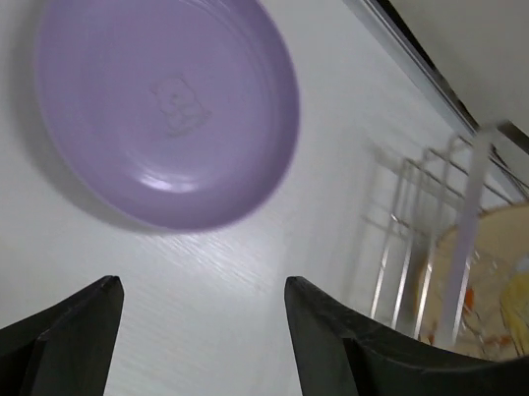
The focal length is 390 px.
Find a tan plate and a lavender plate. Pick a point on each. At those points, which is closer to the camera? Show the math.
Tan plate: pixel (495, 331), depth ≈ 35.3 cm
Lavender plate: pixel (169, 100), depth ≈ 28.4 cm
Depths: 28.4 < 35.3
Closer to the camera: lavender plate
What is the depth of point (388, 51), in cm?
39.9
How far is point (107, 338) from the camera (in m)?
0.130
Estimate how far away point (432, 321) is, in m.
0.377
